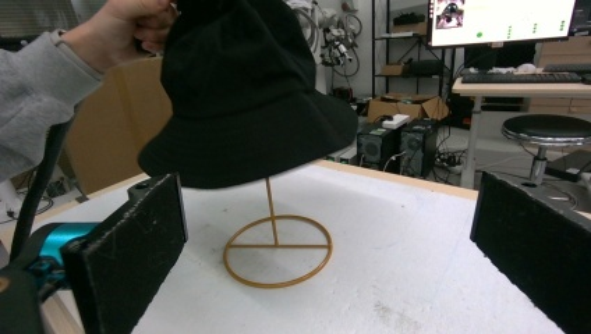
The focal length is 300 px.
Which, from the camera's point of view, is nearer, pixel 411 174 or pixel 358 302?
pixel 358 302

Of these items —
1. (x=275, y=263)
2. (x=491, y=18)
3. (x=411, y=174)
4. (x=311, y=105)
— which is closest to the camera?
(x=311, y=105)

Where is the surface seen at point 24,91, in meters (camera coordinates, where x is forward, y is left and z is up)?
(0.306, 0.276, 0.077)

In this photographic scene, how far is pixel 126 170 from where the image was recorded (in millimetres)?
1945

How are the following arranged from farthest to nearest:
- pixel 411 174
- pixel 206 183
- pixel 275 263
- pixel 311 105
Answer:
pixel 411 174
pixel 275 263
pixel 311 105
pixel 206 183

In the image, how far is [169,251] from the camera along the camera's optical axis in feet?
0.267

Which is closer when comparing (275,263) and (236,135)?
(236,135)

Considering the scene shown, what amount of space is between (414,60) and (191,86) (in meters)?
3.247

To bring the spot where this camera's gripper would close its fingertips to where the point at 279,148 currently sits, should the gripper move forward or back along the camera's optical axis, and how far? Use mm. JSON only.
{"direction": "forward", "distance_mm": 150}

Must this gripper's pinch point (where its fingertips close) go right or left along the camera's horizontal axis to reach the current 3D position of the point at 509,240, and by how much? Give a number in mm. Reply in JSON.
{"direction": "right", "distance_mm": 47}

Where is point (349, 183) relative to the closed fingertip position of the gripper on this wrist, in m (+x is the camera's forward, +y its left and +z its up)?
(0.499, -0.100, -0.027)

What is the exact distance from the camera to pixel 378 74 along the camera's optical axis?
3223 millimetres

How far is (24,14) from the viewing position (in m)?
3.020

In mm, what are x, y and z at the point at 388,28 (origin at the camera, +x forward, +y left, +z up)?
(3159, -973, 1448)

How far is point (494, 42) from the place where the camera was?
4.907 ft

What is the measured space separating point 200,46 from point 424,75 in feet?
10.052

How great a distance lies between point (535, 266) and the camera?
2.84 inches

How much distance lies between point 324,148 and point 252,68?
0.328 ft

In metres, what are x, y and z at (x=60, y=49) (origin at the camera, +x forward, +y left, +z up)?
(0.316, 0.247, 0.123)

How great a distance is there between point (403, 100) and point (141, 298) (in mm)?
2948

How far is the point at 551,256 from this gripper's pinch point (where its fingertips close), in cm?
6.8

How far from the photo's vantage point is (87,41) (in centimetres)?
32.8

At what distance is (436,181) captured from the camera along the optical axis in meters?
1.863

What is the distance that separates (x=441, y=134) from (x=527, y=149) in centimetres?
66.3

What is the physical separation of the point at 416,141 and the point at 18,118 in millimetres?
1791

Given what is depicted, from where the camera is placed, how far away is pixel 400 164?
1889 millimetres

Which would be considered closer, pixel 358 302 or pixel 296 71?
pixel 296 71
